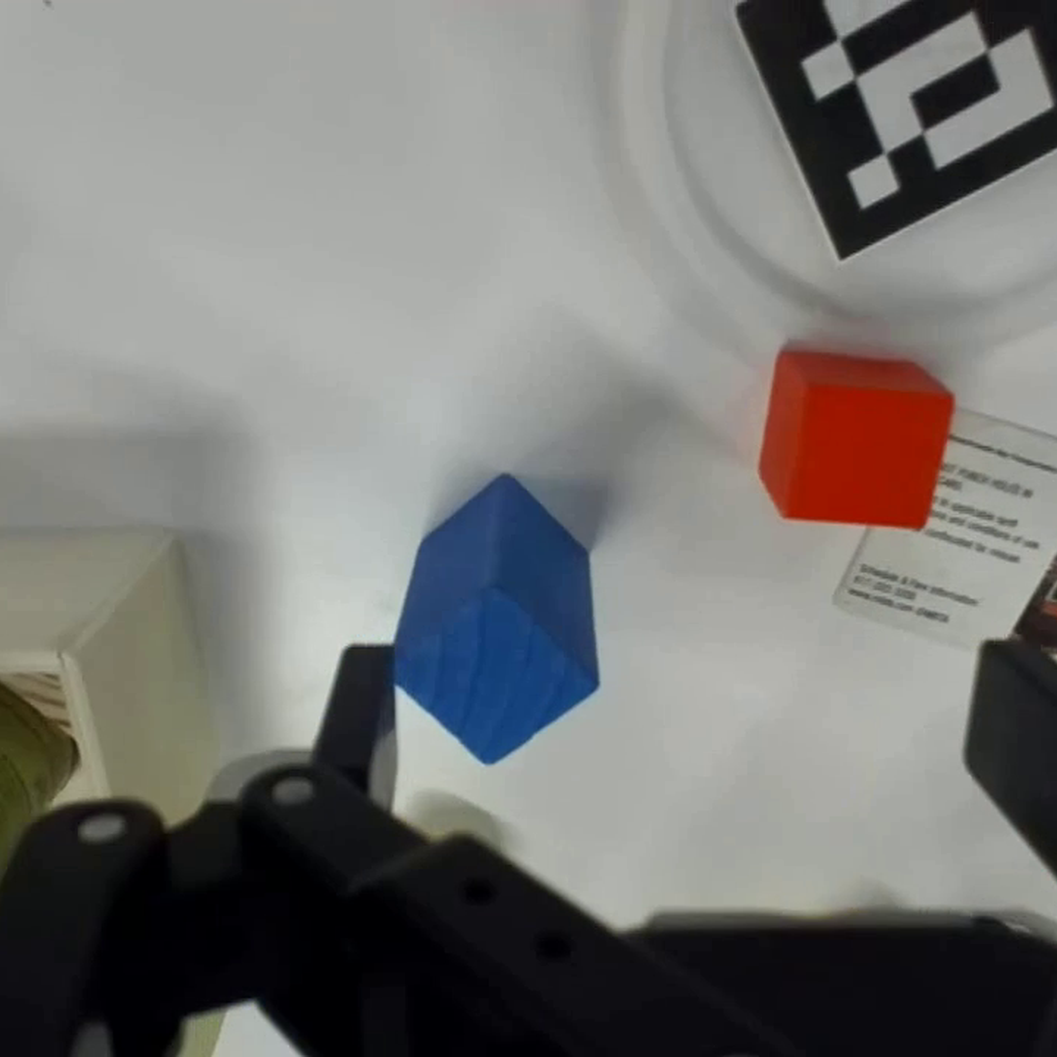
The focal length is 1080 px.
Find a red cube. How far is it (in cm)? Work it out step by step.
Position in the image: (861, 442)
Edges: (764, 429), (946, 451)
Apparent span = sqrt((946 - 764)^2 + (451 - 429)^2) = 183 px
Physical span ≈ 3.7 cm
Distance from the camera = focal length * physical span / apparent span = 1080 * 3.7 / 183 = 21.8 cm
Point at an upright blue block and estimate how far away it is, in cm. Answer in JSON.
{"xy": [492, 630], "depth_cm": 20.4}
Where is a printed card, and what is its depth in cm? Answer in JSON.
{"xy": [969, 543], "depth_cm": 25.2}
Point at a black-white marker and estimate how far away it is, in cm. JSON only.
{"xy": [919, 119], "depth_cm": 21.4}
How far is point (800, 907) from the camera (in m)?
0.303
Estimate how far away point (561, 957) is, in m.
0.083
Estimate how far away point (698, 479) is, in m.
0.250
